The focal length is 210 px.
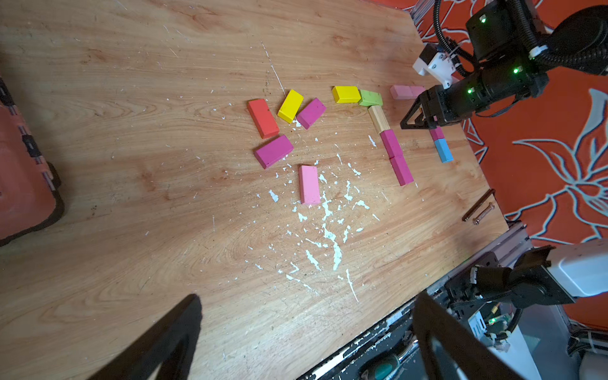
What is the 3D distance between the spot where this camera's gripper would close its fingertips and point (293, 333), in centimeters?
23.8

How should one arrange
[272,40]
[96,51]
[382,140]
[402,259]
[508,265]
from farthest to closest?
[508,265] → [382,140] → [272,40] → [402,259] → [96,51]

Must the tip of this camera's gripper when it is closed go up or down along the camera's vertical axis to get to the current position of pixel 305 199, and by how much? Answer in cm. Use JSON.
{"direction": "up", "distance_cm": 2.7}

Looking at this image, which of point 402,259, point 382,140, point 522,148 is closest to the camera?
point 402,259

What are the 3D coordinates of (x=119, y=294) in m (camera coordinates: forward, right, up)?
(0.229, -0.203, -0.112)

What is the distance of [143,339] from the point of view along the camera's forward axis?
0.222ft

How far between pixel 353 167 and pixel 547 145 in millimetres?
547

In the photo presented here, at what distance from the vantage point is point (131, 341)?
22.3cm

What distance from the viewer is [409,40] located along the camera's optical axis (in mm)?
654

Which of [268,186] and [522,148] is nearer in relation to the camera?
[268,186]

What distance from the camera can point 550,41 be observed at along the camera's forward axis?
0.948 ft

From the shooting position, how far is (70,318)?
8.27 inches

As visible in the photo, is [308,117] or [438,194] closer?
[308,117]

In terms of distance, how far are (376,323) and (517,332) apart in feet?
1.286

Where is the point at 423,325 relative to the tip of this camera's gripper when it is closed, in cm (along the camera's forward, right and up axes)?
(-0.8, 4.8, -0.4)

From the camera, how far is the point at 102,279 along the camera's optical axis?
227 millimetres

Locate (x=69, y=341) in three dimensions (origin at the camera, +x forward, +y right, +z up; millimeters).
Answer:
(206, -230, -143)

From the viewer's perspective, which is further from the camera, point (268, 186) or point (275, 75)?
point (275, 75)

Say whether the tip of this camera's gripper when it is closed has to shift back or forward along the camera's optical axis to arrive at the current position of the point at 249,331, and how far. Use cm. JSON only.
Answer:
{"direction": "forward", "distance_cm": 17.3}

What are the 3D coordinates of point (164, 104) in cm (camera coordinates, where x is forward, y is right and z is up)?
(30.5, -20.5, 10.7)

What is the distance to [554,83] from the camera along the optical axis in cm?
51.3

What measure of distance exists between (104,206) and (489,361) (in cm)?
34.1

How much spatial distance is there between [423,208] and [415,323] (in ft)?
1.381

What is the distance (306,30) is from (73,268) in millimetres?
534

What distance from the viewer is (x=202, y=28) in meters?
0.366

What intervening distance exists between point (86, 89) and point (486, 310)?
0.767 m

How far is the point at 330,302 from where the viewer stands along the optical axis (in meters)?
0.320
